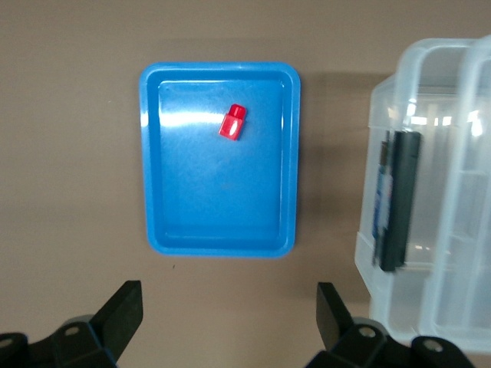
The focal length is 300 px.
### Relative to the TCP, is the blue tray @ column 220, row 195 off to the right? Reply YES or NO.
NO

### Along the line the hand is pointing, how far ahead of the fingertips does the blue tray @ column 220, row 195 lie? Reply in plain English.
To be level with the blue tray @ column 220, row 195, the gripper must still advance 15.1 inches.

